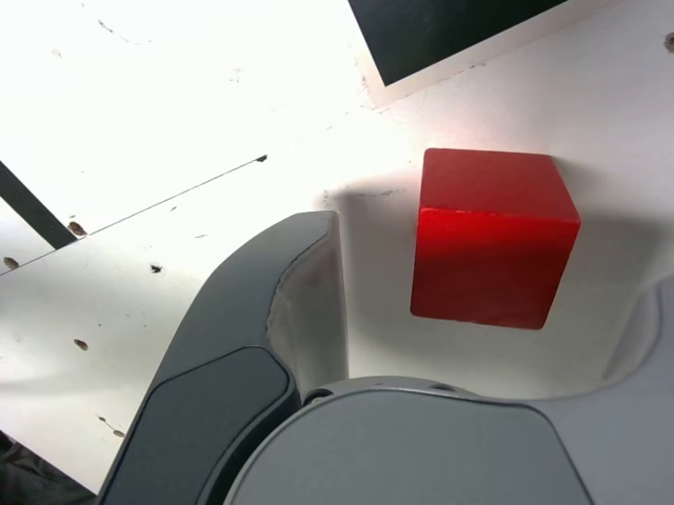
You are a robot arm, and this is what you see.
How much farther pixel <103, 253> is than pixel <581, 41> from the camera: 9.5 cm.
The z-distance from the camera to the red cube at <493, 236> is 10.3 cm.
Pixel <413, 255> is at a depth of 16.4 cm.
